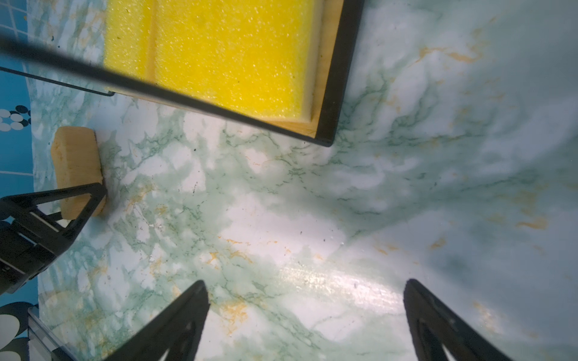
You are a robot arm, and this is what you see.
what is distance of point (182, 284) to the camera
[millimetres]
around 208 mm
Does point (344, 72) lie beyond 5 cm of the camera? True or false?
true
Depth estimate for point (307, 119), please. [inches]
around 4.8 in
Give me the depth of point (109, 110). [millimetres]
around 273 mm
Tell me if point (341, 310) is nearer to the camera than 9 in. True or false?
true
